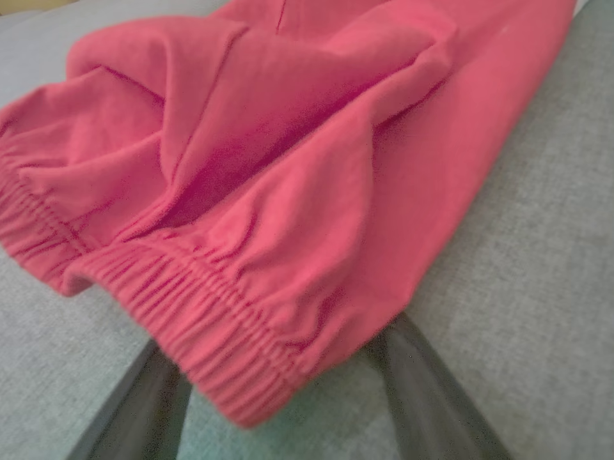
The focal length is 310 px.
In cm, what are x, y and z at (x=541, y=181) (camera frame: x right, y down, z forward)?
(7.6, -1.6, 10.6)

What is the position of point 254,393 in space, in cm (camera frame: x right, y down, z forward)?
(-1.1, 3.4, 6.3)

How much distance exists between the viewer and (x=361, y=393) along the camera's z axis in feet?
0.260

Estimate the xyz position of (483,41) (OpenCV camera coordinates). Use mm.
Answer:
(74, -79, 137)

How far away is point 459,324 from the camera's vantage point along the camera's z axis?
8.5 centimetres

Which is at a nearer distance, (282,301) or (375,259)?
(282,301)

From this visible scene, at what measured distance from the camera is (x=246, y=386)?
0.063 m

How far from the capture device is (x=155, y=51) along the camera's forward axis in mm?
80

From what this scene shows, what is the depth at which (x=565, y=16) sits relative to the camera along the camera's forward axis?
0.143 metres

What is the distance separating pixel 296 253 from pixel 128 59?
0.071 metres

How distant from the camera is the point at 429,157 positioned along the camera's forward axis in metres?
0.108

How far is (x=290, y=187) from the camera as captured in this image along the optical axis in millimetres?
77

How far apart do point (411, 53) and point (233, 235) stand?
0.095m

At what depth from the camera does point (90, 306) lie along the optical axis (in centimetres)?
11.5

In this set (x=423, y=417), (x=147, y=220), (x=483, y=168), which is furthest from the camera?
(x=483, y=168)

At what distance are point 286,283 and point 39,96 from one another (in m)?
0.094

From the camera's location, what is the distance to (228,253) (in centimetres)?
7.0

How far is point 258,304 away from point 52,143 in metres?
0.078

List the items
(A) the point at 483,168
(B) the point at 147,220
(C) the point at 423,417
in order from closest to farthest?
1. (C) the point at 423,417
2. (B) the point at 147,220
3. (A) the point at 483,168

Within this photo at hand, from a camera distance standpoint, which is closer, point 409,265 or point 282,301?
point 282,301

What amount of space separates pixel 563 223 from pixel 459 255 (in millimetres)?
32

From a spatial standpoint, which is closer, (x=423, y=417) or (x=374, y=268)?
(x=423, y=417)
